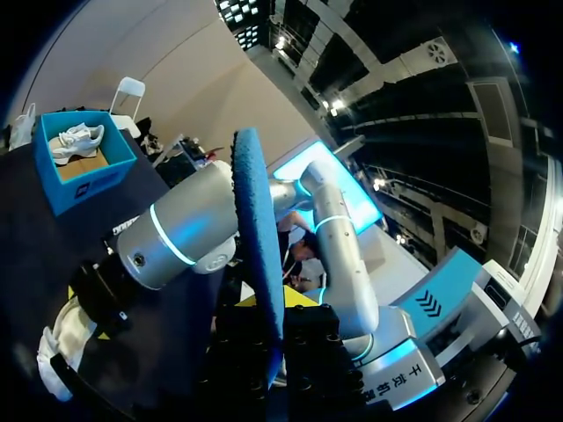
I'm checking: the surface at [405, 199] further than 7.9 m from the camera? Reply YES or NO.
NO

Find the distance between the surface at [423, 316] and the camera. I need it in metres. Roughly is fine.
Around 1.1 m

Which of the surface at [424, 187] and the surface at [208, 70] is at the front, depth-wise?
The surface at [208, 70]

